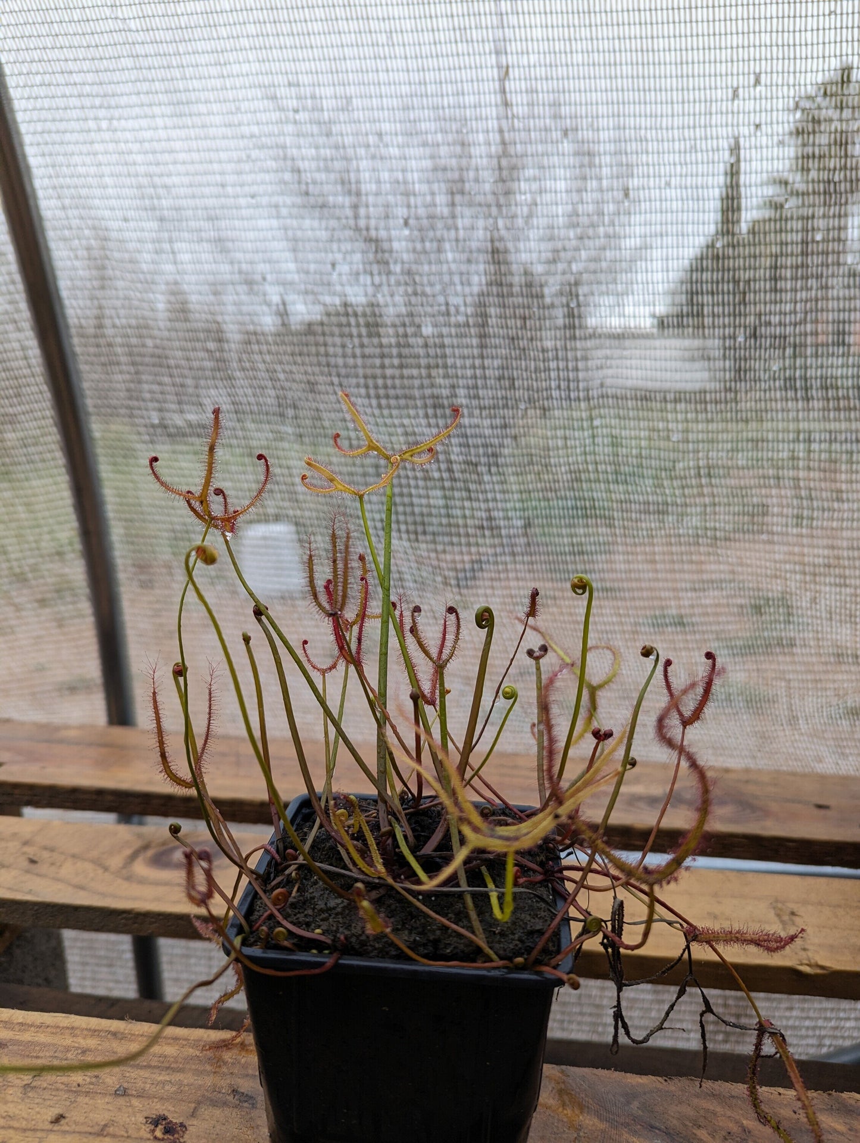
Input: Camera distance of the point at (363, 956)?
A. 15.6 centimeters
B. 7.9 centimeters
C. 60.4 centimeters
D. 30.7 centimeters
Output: D
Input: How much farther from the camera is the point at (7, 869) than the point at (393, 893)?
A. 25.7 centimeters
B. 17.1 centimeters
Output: B
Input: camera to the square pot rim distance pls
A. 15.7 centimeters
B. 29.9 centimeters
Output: B
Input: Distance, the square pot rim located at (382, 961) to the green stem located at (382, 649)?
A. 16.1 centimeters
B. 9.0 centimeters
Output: B
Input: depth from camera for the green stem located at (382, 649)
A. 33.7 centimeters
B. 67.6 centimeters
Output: A
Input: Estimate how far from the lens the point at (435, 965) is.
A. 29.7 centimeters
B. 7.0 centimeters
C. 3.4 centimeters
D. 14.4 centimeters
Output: A
